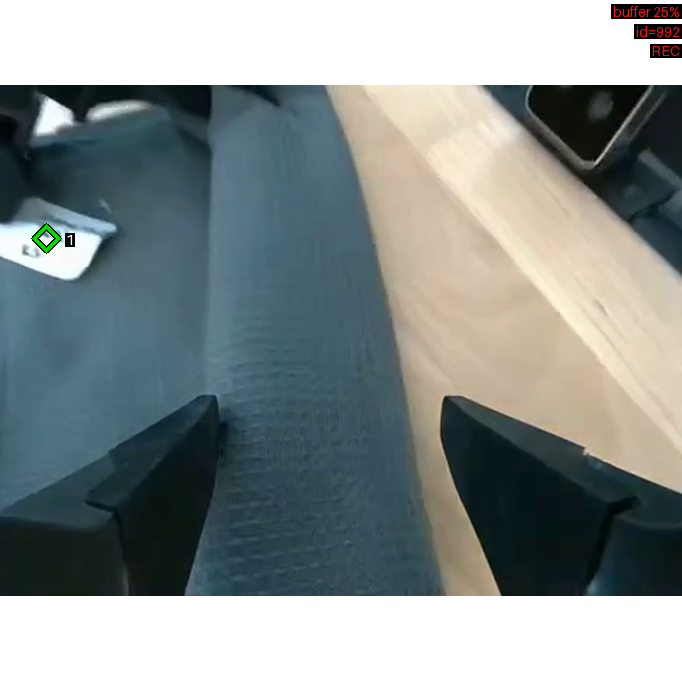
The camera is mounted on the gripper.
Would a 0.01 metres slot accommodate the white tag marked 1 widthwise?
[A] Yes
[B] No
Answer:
[B]
